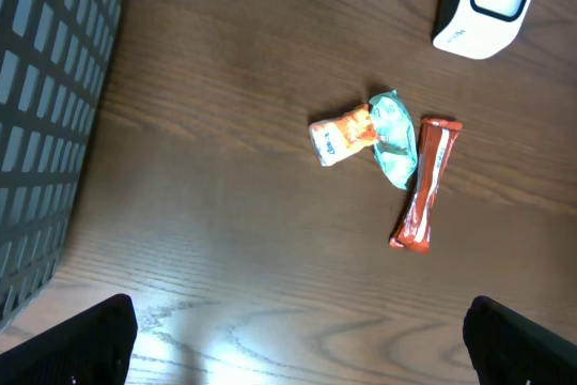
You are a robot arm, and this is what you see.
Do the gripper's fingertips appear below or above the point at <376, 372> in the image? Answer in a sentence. The gripper's fingertips appear above the point at <376, 372> in the image.
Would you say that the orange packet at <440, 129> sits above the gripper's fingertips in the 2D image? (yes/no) Yes.
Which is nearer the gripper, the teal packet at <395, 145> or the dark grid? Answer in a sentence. The dark grid is nearest.
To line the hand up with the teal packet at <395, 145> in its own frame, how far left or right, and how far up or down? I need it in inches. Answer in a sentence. It's 4.6 in to the right and 2.3 in down.
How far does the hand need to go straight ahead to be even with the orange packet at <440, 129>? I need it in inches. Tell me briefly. The orange packet at <440, 129>: 14.4 in.
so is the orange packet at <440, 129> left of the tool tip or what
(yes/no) No.
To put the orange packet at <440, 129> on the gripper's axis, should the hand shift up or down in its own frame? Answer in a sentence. Go down.
